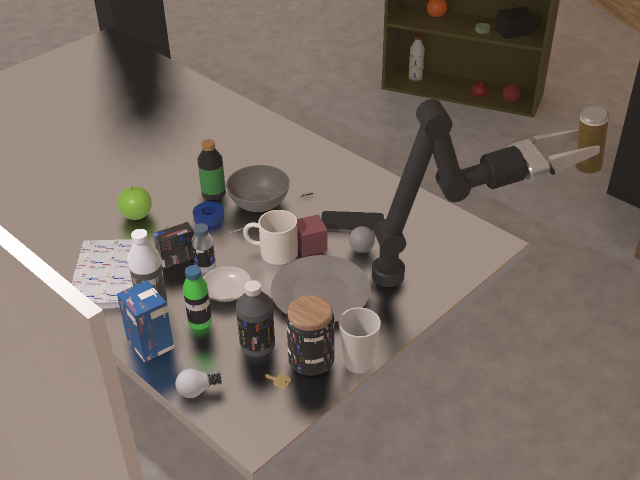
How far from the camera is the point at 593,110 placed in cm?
165.0

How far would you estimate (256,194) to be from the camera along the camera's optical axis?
2.032m

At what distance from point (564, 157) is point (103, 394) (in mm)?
1000

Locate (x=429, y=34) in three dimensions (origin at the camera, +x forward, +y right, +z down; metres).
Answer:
(3.702, 0.472, -0.886)

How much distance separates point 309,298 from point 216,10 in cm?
310.4

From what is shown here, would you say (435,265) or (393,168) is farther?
(393,168)

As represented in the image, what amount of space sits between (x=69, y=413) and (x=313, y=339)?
0.467 metres

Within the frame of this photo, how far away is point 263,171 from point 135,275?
0.495 metres

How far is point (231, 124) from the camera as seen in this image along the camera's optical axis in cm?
228.0

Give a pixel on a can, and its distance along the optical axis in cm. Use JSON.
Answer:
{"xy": [592, 137], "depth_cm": 165.2}

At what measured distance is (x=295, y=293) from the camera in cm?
176.7

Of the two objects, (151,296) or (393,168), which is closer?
(151,296)

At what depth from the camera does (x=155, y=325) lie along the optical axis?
62.75 inches

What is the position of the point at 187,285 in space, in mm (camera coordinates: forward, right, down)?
(1633, -252, 87)

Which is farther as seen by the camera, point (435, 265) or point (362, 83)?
point (362, 83)

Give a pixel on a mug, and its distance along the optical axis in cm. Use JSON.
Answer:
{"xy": [276, 243], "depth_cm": 180.5}

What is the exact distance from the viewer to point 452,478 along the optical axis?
7.196 feet

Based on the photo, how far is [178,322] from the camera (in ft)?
5.616

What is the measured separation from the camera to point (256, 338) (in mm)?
1606
